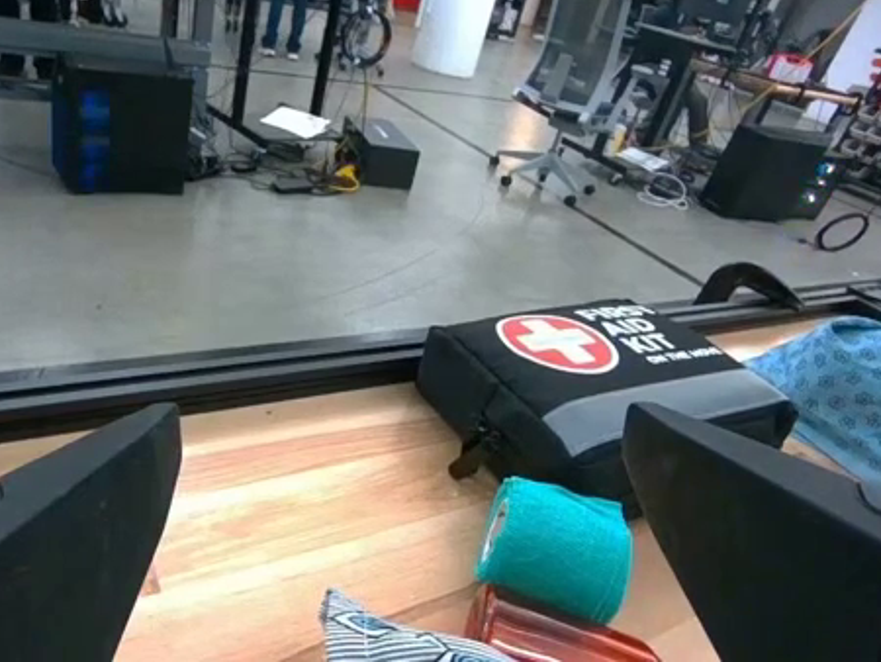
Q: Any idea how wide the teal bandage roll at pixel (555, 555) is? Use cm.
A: 6 centimetres
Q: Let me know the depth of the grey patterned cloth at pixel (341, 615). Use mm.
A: 195 millimetres
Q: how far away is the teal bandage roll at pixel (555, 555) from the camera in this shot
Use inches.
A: 10 inches
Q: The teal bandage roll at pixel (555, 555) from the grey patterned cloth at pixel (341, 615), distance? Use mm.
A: 100 millimetres
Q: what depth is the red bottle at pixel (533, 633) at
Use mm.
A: 233 millimetres
